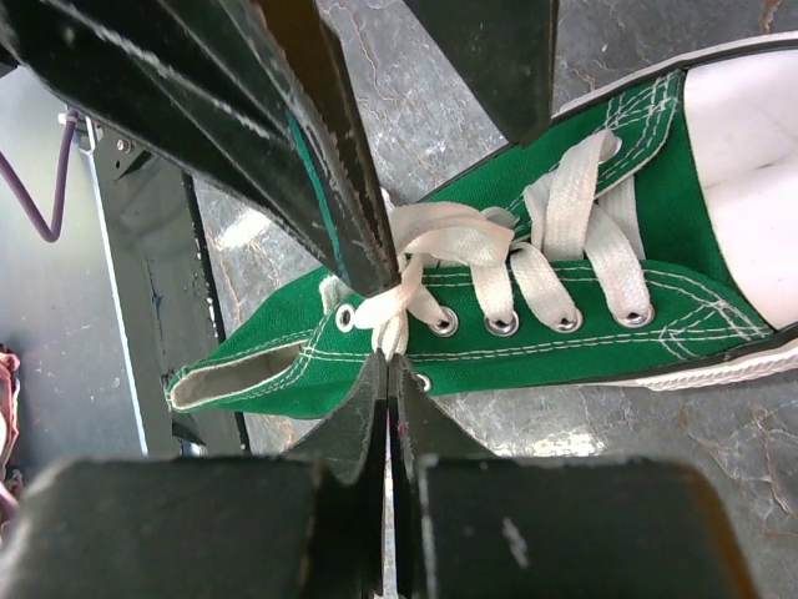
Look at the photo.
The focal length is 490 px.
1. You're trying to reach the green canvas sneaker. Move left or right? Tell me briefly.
Right!
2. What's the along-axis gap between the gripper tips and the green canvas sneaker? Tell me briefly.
Still 0.6 cm.
